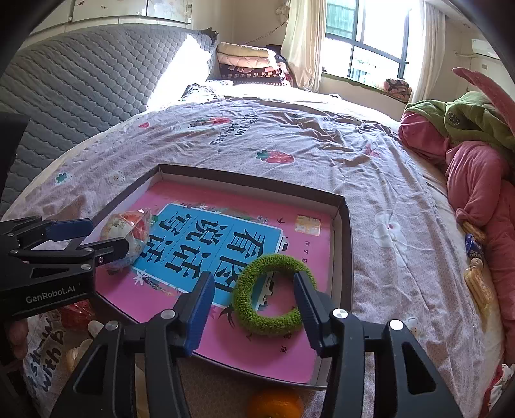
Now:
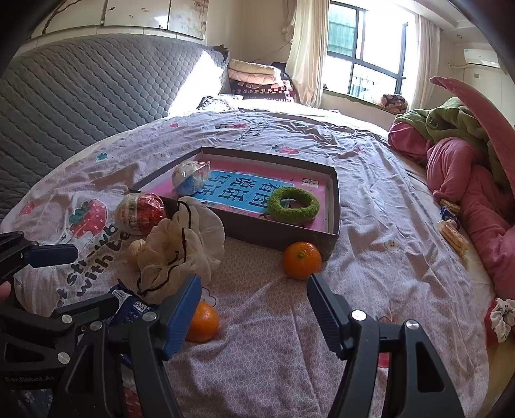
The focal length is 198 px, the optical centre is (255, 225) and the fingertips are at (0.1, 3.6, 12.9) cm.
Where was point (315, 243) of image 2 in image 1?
[296, 394]
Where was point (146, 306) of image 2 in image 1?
out of view
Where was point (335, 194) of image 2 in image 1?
[345, 246]
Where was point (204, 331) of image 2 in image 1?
out of view
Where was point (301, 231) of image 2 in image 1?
[274, 382]
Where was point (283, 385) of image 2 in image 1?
out of view
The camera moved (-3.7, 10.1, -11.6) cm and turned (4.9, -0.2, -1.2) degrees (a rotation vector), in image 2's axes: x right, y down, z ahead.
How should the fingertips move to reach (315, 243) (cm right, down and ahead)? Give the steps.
Same point in image 1: (296, 394)
Lens distortion: too large to triangulate
Depth ≈ 20.5 cm
Right of the camera ≈ 6.5 cm
Down from the camera ≈ 2.0 cm
Offset = (right, down, depth) - fingertips = (6.5, 2.0, 20.5) - (0.1, 3.6, 12.9) = (6.4, -1.6, 7.6) cm
Between the fingers? no
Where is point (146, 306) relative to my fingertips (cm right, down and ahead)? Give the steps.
Same point in image 1: out of view, so can't triangulate
Depth ≈ 13.6 cm
Right of the camera ≈ -9.0 cm
Down from the camera ≈ 6.7 cm
Offset = (right, down, depth) - fingertips = (-9.0, 6.7, 13.6) - (0.1, 3.6, 12.9) = (-9.1, 3.1, 0.7) cm
Between the fingers? no
